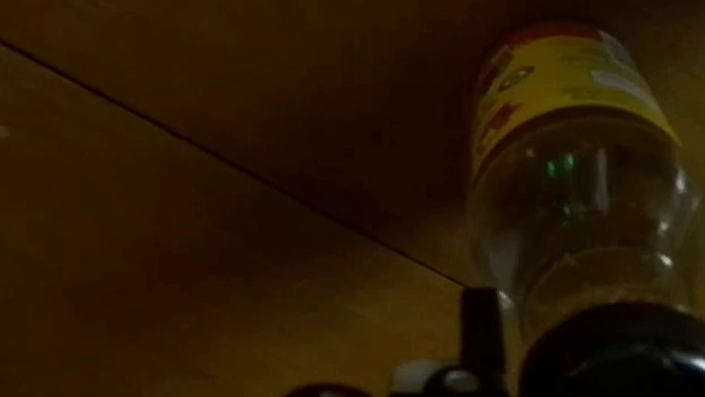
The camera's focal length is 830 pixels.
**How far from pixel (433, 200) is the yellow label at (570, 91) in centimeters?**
around 12.7 cm

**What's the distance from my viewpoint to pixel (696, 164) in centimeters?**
around 32.3 cm

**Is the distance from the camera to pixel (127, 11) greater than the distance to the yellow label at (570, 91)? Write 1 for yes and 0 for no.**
1

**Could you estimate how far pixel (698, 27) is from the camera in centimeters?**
around 30.1 cm

